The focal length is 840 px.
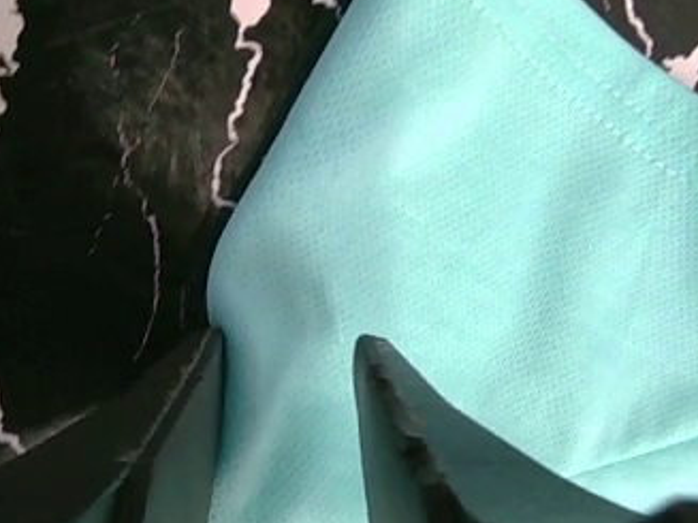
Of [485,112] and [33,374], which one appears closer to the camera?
[33,374]

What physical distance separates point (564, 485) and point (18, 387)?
0.092 m

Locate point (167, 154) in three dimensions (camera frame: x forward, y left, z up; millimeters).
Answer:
(137, 30, 18)

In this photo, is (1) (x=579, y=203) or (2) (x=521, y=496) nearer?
(2) (x=521, y=496)

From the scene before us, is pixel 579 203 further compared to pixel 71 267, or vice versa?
pixel 579 203

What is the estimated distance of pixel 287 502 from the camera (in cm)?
15.5

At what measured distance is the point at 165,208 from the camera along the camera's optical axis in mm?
140

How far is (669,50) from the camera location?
0.623 feet

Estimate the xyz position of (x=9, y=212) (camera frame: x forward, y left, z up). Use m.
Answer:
(0.127, 0.053, 0.008)

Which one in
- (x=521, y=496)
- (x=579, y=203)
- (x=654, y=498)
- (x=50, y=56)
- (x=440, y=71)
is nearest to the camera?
(x=521, y=496)

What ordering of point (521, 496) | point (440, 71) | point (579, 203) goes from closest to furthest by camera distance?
point (521, 496) → point (440, 71) → point (579, 203)

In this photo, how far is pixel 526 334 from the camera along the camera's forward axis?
183 millimetres

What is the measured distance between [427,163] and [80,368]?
0.073 meters

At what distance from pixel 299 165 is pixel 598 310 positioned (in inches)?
3.23

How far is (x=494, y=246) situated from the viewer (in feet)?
0.565

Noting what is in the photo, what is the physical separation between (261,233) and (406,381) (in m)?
0.043

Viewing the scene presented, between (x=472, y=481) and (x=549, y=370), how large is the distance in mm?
109

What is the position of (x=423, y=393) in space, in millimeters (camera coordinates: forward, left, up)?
(113, -10, -18)

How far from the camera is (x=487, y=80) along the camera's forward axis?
0.159 m

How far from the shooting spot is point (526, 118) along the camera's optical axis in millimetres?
167

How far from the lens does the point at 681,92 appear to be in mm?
183

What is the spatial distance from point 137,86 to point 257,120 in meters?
0.022

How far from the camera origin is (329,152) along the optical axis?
14.8 centimetres
